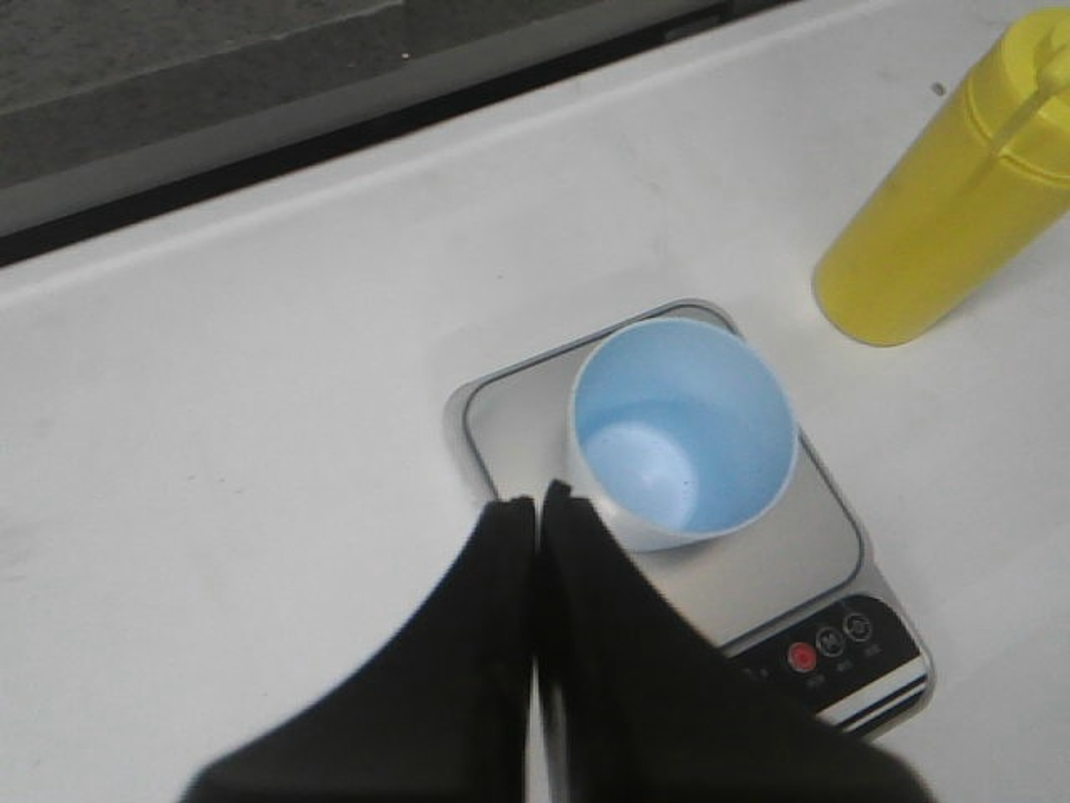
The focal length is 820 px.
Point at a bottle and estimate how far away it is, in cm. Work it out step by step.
Position in the image: (978, 184)
Endpoints: (917, 139), (1035, 233)
Size in the image = √((1035 − 917)² + (233 − 139)²) = 151 px
True size ≈ 5.8 cm
Distance from the camera = focal length × true size ÷ size in the image = 820 × 5.8 ÷ 151 = 31.5 cm
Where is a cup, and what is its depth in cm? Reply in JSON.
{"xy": [681, 450], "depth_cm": 33.7}
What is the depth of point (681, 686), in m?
0.071
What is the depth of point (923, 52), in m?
0.507
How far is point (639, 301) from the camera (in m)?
0.416
